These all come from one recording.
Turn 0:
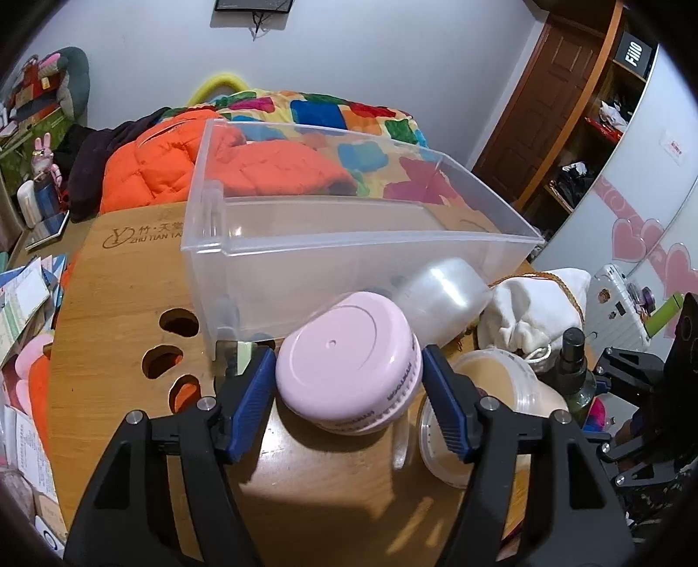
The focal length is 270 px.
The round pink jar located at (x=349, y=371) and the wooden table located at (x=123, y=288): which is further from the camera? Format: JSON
{"answer": "wooden table"}
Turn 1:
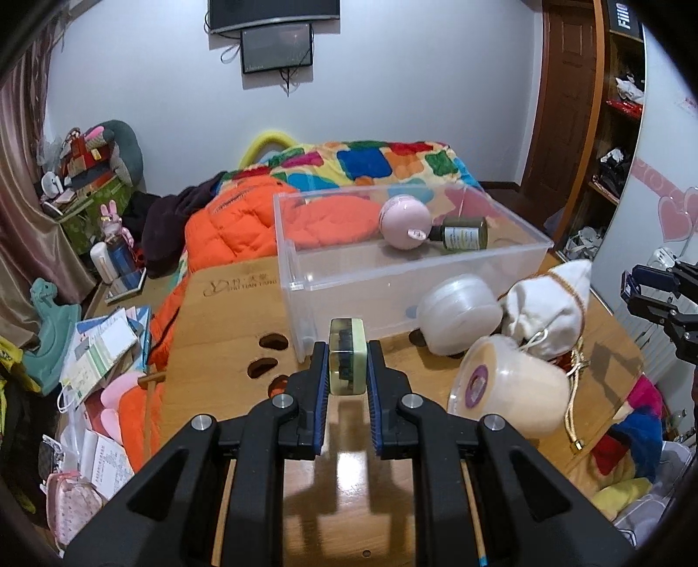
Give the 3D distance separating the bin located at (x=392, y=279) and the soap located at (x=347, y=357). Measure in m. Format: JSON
{"answer_m": 0.086}
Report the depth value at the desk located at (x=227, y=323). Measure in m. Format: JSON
{"answer_m": 0.235}
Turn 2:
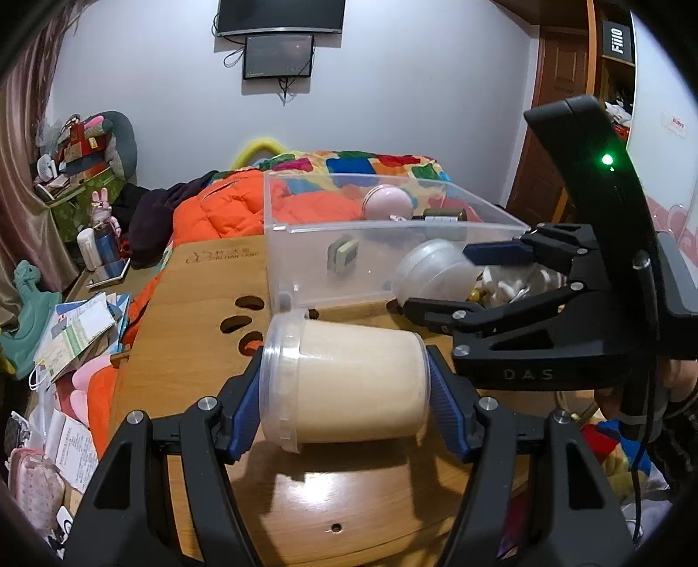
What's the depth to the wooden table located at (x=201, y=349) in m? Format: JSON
{"answer_m": 0.169}
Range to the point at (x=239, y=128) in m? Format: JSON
{"answer_m": 1.356}
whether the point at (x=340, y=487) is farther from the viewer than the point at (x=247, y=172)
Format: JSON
{"answer": false}
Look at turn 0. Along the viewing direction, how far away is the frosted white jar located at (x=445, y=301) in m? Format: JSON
{"answer_m": 0.125}
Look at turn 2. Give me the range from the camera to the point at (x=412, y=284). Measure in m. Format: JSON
{"answer_m": 0.188}
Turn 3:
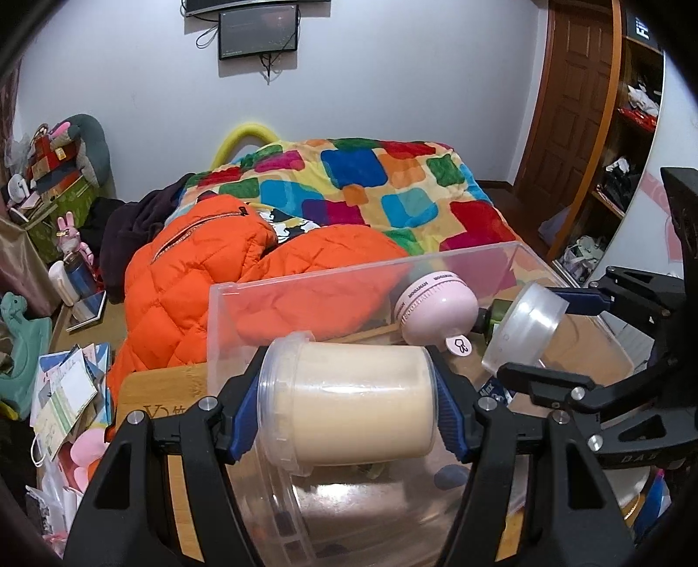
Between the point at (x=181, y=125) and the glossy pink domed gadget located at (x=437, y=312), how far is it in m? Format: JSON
{"answer_m": 1.592}
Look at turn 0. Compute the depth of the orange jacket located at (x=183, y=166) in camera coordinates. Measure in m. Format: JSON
{"answer_m": 0.254}
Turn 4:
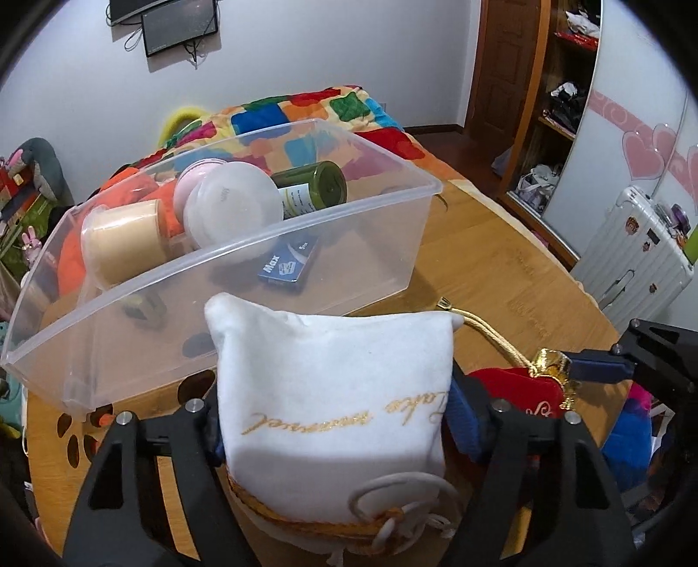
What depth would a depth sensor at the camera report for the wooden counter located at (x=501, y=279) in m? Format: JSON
{"answer_m": 0.182}
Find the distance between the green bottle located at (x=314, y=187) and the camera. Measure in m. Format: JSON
{"answer_m": 0.169}
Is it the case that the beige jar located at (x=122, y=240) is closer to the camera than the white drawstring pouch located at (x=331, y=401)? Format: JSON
{"answer": false}
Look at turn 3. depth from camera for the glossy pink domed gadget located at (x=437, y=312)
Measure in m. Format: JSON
{"answer_m": 0.170}
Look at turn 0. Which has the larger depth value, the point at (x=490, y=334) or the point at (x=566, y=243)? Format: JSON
{"answer": "point at (x=566, y=243)"}
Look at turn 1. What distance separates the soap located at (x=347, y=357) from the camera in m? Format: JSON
{"answer_m": 0.101}
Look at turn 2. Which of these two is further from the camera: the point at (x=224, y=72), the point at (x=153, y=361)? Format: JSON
{"answer": "point at (x=224, y=72)"}
